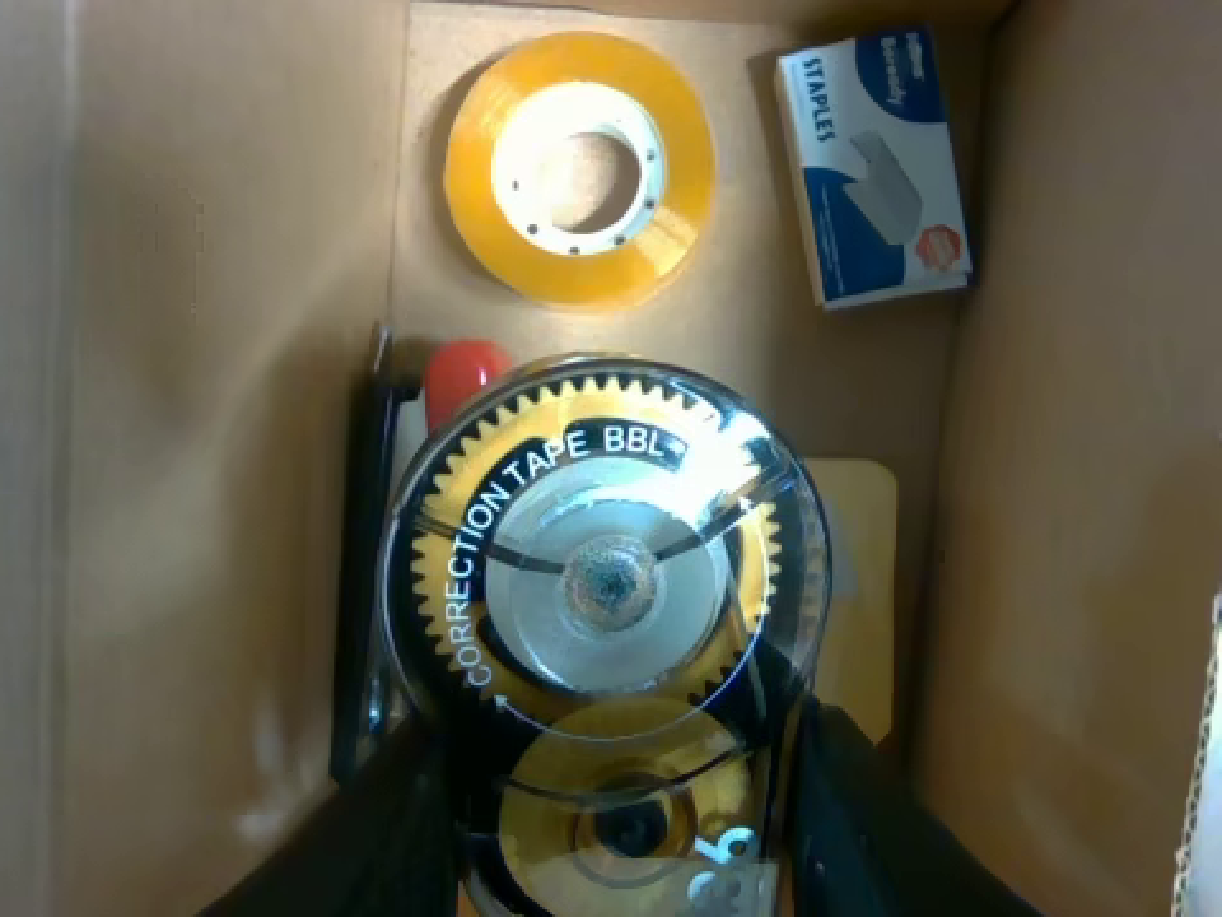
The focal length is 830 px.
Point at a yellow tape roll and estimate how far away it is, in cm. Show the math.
Pixel: (581, 85)
Edges: (446, 171), (714, 171)
Span in the image = 714 - 446 = 268 px
Actual span ≈ 5.5 cm
Depth = focal length × actual span / span in the image = 830 × 5.5 / 268 = 17.0 cm
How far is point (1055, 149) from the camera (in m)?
0.14
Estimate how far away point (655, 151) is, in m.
0.17
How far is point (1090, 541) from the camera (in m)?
0.12
